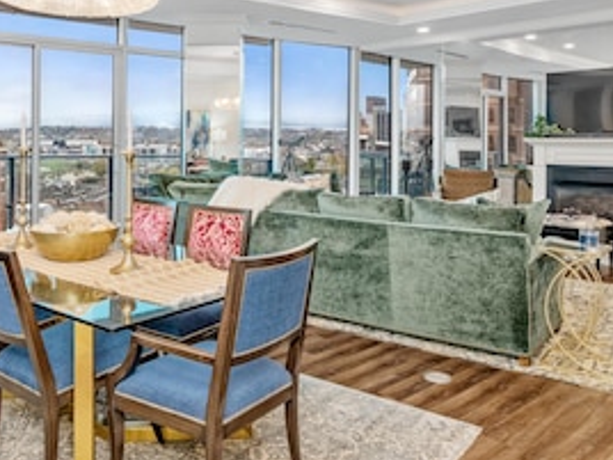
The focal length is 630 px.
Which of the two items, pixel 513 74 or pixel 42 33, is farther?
pixel 513 74

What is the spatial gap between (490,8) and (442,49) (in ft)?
9.70

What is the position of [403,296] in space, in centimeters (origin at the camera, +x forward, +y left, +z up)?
(402, -58, -38)

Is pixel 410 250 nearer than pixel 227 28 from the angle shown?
Yes

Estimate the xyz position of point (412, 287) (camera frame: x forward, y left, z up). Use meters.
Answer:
(3.98, -0.63, -0.32)

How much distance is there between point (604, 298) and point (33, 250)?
13.9ft

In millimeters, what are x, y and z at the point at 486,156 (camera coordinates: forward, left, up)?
(11167, -3097, 1333)

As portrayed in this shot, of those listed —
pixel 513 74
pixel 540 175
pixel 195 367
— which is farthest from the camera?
pixel 513 74

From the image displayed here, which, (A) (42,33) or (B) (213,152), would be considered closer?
(A) (42,33)

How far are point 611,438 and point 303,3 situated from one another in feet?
16.8

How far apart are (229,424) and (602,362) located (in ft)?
8.35

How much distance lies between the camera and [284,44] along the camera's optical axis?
8.33m

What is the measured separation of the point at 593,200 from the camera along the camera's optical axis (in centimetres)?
732

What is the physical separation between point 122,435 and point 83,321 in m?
0.47

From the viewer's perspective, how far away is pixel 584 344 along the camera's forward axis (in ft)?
13.3

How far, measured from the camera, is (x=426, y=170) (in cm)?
1049

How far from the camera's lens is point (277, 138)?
841 cm

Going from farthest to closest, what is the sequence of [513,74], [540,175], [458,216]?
[513,74]
[540,175]
[458,216]

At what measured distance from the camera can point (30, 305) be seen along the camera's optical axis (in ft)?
7.01

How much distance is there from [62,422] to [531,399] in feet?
7.35

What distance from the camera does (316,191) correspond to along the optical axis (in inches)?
177

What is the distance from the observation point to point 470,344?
12.7ft

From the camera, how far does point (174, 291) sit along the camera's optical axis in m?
2.42
